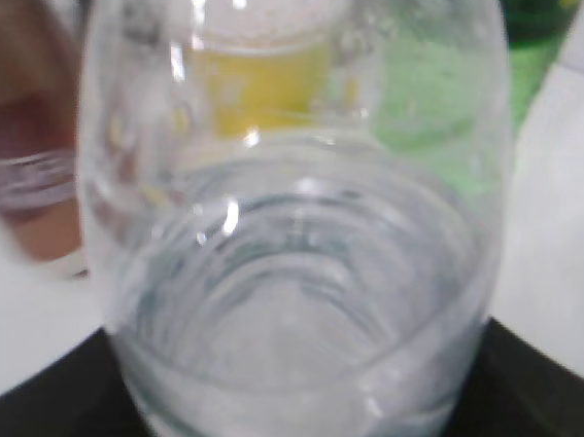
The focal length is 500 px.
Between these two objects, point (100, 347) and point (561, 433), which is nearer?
point (561, 433)

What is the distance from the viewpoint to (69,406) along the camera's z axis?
7.1 centimetres

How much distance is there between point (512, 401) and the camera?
68 millimetres

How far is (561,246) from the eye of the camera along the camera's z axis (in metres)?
0.199

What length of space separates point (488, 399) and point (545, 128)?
0.211m

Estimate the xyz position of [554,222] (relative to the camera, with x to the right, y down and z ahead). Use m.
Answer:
(0.108, 0.002, 0.207)

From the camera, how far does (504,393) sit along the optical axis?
7.1cm

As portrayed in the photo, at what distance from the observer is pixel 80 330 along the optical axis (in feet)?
0.586

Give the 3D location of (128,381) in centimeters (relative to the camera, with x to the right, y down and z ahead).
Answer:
(-2.8, 2.8, 8.7)

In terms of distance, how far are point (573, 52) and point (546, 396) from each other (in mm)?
262

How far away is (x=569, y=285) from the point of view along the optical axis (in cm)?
18.5

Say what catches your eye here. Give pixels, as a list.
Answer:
- bottle (292, 233)

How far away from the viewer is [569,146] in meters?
0.239

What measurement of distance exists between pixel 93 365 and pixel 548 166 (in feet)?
0.707

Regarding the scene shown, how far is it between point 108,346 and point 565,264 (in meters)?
0.171

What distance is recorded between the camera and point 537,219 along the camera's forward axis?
0.210m
